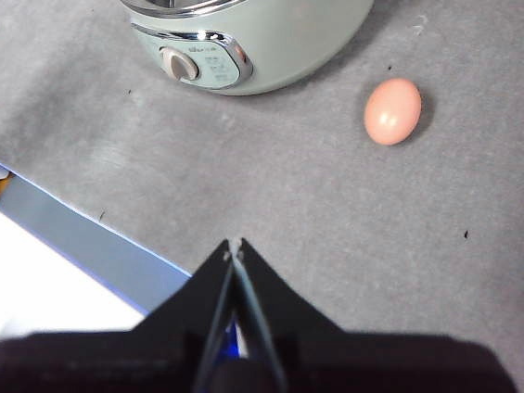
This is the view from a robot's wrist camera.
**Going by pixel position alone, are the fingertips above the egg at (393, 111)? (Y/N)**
N.

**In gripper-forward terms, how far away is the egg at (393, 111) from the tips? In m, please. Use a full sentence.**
Looking down the gripper's axis, the fingertips are behind the egg at (393, 111) by 0.22m.

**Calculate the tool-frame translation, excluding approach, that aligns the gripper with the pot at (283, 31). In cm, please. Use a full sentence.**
The in-plane displacement from the gripper axis to the pot at (283, 31) amounts to 4cm to the right and 5cm up.

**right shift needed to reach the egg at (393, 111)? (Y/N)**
Y

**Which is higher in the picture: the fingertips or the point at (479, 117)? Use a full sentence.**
In the picture, the point at (479, 117) appears higher than the fingertips.

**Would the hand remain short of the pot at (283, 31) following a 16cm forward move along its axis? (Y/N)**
Y

